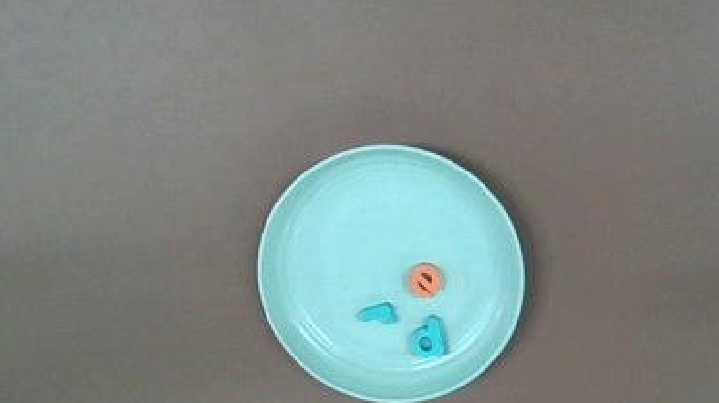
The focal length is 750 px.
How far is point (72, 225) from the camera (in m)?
0.603
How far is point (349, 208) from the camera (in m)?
0.565
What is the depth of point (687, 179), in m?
0.534
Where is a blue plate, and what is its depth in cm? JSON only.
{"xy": [378, 212], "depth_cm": 56.4}
